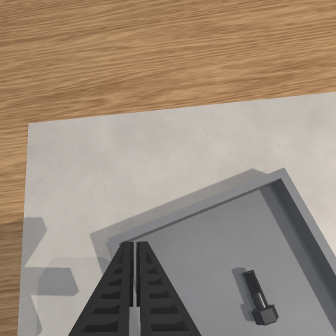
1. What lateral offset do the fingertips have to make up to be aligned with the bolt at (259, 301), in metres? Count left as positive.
-0.074
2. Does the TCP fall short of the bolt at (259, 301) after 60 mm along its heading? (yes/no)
no
